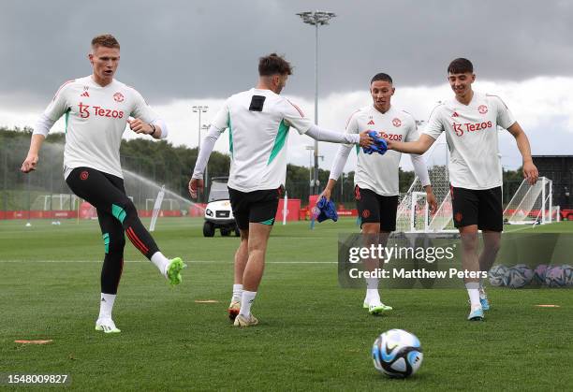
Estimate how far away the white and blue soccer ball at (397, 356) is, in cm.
533.2
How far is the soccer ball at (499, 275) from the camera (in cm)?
1161.7
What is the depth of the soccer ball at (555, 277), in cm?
1143.0
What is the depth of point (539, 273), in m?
11.414
